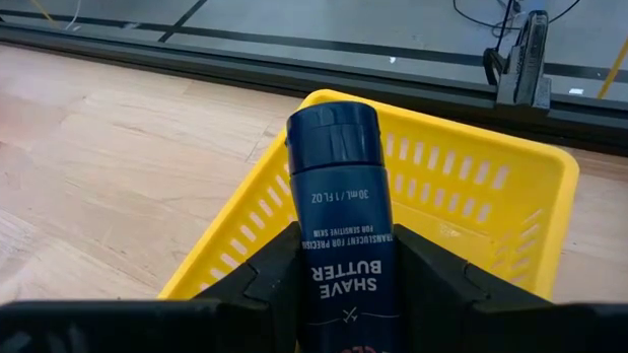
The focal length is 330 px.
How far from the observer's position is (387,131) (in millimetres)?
154

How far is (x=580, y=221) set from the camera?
16.1 cm

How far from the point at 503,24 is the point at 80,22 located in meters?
2.839

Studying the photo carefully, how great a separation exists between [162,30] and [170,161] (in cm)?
231.5

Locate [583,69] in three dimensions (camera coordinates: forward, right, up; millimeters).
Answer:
(1187, 969, 385)

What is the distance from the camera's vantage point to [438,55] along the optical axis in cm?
151.4

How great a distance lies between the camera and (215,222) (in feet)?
0.438

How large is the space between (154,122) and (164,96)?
3.1 centimetres

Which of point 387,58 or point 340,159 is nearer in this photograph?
point 340,159

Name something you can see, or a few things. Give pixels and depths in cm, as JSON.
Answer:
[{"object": "yellow tray", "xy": [492, 197], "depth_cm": 14.8}, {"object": "dark-blue shave butter bottle", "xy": [339, 206], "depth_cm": 8.2}, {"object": "wooden table", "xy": [96, 167], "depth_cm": 24.8}]

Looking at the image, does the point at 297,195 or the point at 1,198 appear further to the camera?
the point at 1,198

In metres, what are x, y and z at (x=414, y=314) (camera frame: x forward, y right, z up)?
(0.081, 0.025, -0.034)

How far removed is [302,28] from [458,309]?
1998mm

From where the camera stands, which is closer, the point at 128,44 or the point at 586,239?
the point at 586,239

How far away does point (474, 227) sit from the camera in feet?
0.543

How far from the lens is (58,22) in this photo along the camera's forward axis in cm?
251.9

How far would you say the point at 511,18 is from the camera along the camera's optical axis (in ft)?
4.887

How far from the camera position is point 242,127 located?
24.4cm
